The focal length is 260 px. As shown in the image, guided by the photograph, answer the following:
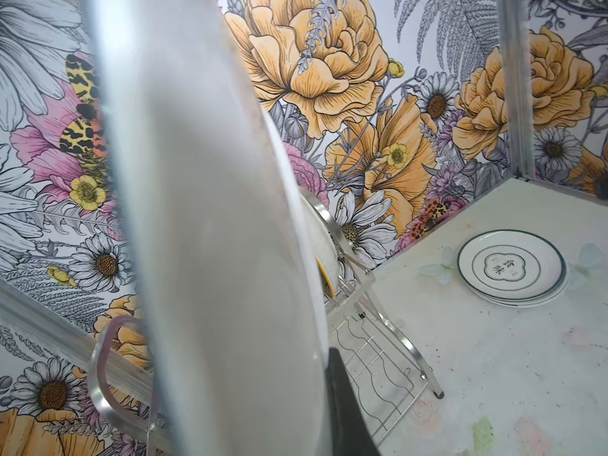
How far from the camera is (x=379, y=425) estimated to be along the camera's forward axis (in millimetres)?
476

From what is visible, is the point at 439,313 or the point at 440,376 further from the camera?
the point at 439,313

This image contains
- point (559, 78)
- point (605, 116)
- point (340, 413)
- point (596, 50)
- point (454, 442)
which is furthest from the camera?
point (559, 78)

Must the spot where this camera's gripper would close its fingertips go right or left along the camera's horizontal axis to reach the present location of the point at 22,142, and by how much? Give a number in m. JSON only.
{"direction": "left", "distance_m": 0.490}

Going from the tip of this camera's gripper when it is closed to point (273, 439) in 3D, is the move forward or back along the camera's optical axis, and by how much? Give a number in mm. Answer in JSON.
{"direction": "back", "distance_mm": 26}

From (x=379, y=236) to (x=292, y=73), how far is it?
0.450 metres

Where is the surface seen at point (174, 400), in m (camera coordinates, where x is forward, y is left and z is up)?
(0.073, 0.035, -0.044)

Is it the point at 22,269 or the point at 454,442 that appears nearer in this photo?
the point at 454,442

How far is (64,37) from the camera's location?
423 millimetres

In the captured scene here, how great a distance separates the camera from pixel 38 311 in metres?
0.572

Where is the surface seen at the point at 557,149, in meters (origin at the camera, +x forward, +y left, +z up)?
(0.632, -0.662, 0.192)

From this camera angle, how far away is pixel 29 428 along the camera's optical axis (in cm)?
48.9

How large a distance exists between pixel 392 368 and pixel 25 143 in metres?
0.786

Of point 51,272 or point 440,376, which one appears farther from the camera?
point 51,272

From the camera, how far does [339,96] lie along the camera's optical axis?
55.2cm

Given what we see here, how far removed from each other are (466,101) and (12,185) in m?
0.979

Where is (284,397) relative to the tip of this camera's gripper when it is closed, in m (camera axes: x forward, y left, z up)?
(-0.022, 0.009, 0.004)

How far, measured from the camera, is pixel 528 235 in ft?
1.774

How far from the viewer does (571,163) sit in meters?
0.620

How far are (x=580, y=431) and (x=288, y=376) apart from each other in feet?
1.707

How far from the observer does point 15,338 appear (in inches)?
21.25

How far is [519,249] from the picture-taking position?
1.770 feet

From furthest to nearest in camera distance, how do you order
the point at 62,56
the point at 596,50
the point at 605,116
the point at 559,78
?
the point at 559,78 > the point at 605,116 > the point at 596,50 > the point at 62,56

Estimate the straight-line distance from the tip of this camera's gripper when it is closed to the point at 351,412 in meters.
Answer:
0.030

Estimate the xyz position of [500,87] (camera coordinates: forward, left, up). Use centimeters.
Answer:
(63.3, -51.2, 34.1)

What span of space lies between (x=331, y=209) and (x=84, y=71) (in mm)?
530

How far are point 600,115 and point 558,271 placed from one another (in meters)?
0.340
